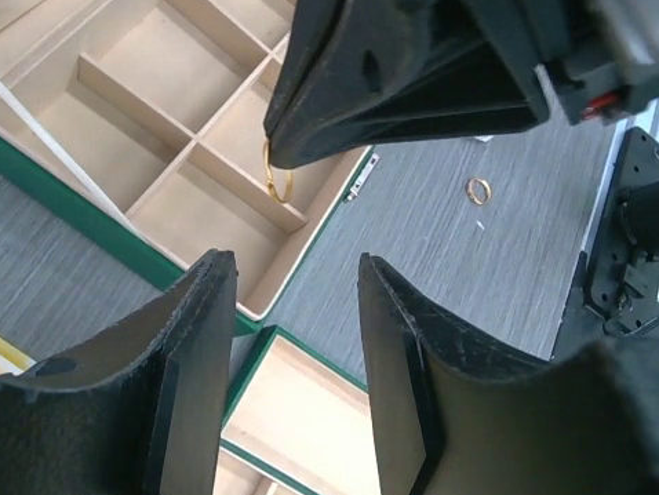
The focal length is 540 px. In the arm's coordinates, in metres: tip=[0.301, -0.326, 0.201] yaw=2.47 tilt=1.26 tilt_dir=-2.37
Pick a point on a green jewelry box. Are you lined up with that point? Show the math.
Green jewelry box: pixel (133, 31)
Going straight down, the gripper lands at: (295, 264)
Gap right in the image ≈ -0.048 m
Gap up in the image ≈ 0.187 m
Image right, in the arm's axes = (cos(yaw), sin(yaw)) = (cos(2.47), sin(2.47)) = (-0.783, 0.622)
Image up, in the arm's axes = (-sin(yaw), cos(yaw)) = (-0.622, -0.783)
Move = gap right * image right + gap up * image up = -0.048 * (-0.783, 0.622) + 0.187 * (-0.622, -0.783) = (-0.079, -0.176) m
Target = tip + move = (0.301, -0.326) + (-0.079, -0.176) = (0.222, -0.502) m
Distance to move = sqrt((-0.079)^2 + (-0.176)^2) = 0.193 m
Lined up (within 0.02 m)? 0.193 >= 0.02, so no
